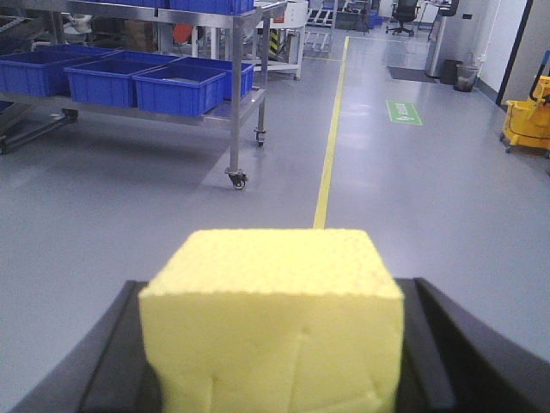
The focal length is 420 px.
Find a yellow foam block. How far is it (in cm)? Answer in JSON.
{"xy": [274, 317], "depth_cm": 7.7}
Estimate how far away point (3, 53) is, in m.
2.39
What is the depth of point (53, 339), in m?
1.29
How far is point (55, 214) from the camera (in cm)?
191.1
